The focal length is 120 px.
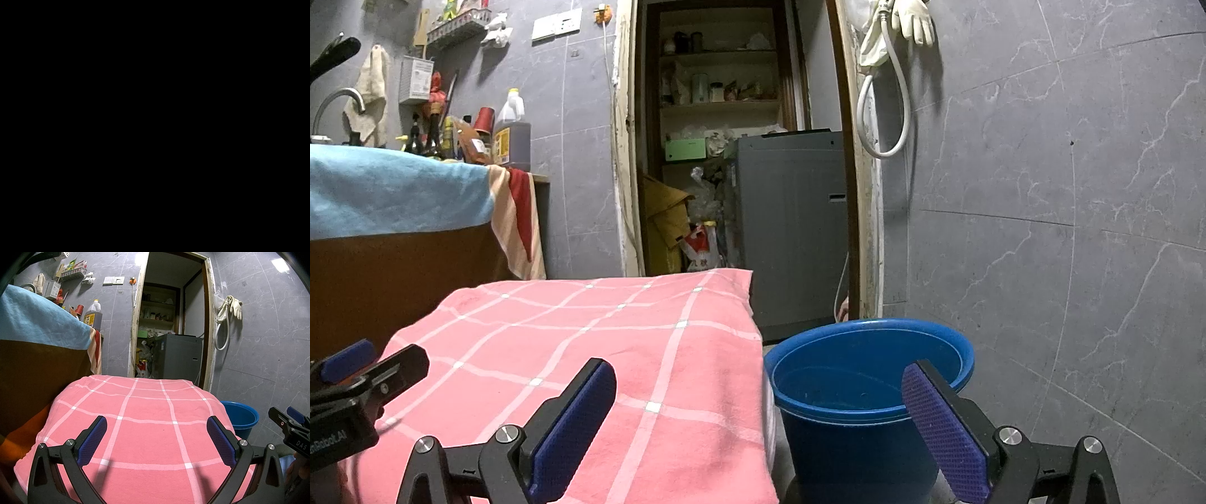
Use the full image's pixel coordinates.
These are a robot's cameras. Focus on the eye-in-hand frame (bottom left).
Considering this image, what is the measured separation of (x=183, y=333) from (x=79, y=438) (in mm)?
2171

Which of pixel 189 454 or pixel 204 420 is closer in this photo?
pixel 189 454

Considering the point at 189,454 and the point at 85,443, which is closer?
the point at 85,443

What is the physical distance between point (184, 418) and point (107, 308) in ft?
2.983

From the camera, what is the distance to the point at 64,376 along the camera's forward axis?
0.310 m

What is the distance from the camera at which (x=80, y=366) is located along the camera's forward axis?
0.446m

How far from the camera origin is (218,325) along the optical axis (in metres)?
0.804

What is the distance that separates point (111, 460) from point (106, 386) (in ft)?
0.916

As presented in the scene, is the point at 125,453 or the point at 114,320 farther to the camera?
the point at 114,320

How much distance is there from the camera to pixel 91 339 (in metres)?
0.493

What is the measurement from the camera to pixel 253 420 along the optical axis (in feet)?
1.188

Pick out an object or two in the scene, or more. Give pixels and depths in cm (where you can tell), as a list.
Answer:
- pink checked cloth (147, 410): 24.7 cm
- grey washing machine (178, 356): 131.2 cm
- oil bottle (94, 316): 57.9 cm
- blue towel (39, 322)
- blue bucket (243, 417): 45.7 cm

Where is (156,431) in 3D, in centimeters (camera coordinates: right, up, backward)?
(0.1, -8.3, -18.8)

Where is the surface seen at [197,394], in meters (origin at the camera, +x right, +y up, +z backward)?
(0.128, -0.037, -0.350)

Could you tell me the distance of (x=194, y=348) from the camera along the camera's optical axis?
1.347 meters

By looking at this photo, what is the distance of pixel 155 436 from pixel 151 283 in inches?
100.93

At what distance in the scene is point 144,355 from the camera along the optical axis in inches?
73.59

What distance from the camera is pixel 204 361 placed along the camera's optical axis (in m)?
1.096
